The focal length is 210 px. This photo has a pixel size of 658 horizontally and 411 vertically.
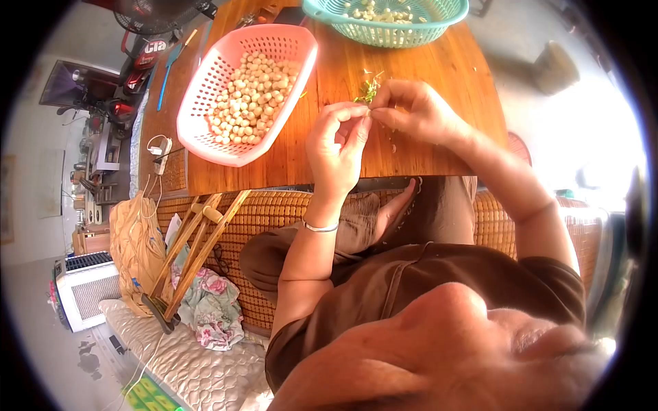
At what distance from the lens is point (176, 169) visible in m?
0.813

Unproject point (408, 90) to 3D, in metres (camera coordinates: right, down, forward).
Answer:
(0.102, -0.143, 0.201)

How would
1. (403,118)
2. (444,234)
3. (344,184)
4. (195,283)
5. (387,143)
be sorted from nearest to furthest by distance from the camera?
(403,118)
(344,184)
(387,143)
(444,234)
(195,283)

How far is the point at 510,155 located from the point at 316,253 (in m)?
0.353

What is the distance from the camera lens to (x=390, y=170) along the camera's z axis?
0.305 metres

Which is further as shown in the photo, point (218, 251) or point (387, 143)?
point (218, 251)

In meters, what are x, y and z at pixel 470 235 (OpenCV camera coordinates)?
(0.368, 0.057, 0.423)

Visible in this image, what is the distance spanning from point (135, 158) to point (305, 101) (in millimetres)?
1394

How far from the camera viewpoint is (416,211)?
47.9 centimetres

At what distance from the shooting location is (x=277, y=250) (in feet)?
1.539

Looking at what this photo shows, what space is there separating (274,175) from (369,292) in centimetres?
24.6

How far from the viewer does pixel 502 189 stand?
0.220 metres

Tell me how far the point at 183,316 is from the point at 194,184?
2.337 ft

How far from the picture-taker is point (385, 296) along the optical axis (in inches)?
10.77

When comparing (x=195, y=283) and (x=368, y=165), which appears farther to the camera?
(x=195, y=283)

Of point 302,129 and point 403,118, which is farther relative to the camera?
point 302,129

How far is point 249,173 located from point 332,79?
22.8cm

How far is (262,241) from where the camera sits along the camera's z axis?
18.75 inches

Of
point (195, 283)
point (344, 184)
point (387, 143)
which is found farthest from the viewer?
point (195, 283)

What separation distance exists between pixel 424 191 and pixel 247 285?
2.126 ft

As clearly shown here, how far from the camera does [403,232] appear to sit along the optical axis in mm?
484

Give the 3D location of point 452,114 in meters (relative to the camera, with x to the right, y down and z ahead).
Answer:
(0.165, -0.123, 0.205)

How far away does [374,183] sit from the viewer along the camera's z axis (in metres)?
0.940
